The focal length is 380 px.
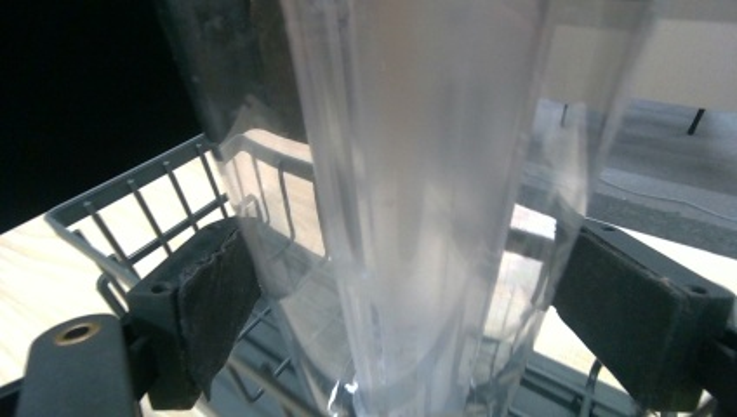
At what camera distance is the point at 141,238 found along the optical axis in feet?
1.004

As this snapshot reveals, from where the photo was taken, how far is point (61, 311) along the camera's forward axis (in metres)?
0.251

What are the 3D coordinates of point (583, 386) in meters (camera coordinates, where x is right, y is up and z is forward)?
(0.089, -0.074, 0.154)

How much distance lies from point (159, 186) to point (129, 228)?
0.204 ft

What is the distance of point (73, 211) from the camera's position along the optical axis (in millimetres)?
163

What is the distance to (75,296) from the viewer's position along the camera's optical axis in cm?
26.1

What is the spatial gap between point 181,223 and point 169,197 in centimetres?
16.0

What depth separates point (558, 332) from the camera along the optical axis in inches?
8.67

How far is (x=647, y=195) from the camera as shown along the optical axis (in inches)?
51.00

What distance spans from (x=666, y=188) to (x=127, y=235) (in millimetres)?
1615

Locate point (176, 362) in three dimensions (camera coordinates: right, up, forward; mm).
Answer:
(-32, -26, 63)

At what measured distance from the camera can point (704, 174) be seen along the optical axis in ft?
4.508

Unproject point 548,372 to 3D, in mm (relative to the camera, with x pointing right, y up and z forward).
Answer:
(77, -70, 160)

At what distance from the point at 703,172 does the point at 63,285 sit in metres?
1.839

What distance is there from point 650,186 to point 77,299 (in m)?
1.625

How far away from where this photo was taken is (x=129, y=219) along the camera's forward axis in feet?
1.076

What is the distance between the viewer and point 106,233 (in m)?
0.174

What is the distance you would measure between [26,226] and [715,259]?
538mm
